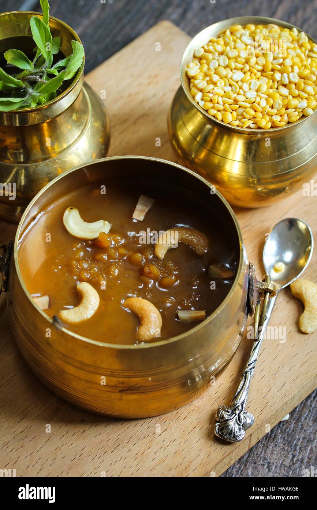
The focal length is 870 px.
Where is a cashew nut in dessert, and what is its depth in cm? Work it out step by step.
Position in the image: (181, 237)
Edges: (156, 243), (206, 239)
Span in pixels = sqrt((206 - 156)**2 + (243 - 239)**2) = 50 px
Actual span ~ 2.7 cm
Depth = focal length * actual span / span in pixels = 870 * 2.7 / 50 = 47.0 cm
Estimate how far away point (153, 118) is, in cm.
56.3
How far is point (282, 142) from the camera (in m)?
0.491
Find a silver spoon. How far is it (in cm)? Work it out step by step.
Position in the image: (295, 262)
Edges: (225, 439), (297, 219)
Span in pixels = sqrt((297 - 225)**2 + (439 - 219)**2) = 231 px
Actual span ~ 13.4 cm
Depth = focal length * actual span / span in pixels = 870 * 13.4 / 231 = 50.5 cm
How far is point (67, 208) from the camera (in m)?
0.479
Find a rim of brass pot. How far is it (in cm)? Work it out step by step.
Position in the image: (152, 343)
Edges: (15, 241), (239, 268)
Span in pixels = sqrt((239 - 15)**2 + (268 - 241)**2) = 226 px
Actual span ~ 10.6 cm
Depth = focal length * actual span / span in pixels = 870 * 10.6 / 226 = 40.8 cm
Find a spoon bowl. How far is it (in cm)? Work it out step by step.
Position in the image: (288, 250)
Edges: (276, 288), (297, 219)
Span in pixels = sqrt((297 - 276)**2 + (288 - 219)**2) = 72 px
Actual span ~ 4.2 cm
Depth = focal length * actual span / span in pixels = 870 * 4.2 / 72 = 50.8 cm
